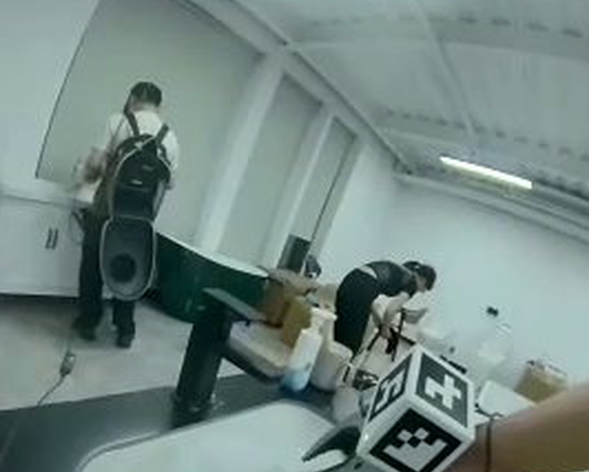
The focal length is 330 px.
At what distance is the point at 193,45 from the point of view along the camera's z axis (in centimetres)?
303.3

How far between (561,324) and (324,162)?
4021mm

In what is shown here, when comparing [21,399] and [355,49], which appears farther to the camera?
[355,49]

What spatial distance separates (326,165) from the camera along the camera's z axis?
4.781 metres

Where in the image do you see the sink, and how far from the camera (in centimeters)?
(187, 464), 35.3 centimeters

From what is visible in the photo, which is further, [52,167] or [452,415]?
[52,167]

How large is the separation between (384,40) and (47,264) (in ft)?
9.858

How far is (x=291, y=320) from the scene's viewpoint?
125.69 inches

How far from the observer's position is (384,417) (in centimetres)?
20.2

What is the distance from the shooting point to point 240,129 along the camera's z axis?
11.440 ft

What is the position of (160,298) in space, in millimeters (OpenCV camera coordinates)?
(-1225, 523, 2933)

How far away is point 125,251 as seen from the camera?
200.1 cm

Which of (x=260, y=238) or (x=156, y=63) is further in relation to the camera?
(x=260, y=238)

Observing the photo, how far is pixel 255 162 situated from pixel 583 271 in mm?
4532

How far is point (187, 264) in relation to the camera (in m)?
2.748

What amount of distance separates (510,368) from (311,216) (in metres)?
3.661

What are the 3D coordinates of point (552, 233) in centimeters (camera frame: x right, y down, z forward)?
(360.5, -21.5, 403.2)

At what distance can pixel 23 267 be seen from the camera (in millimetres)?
1882
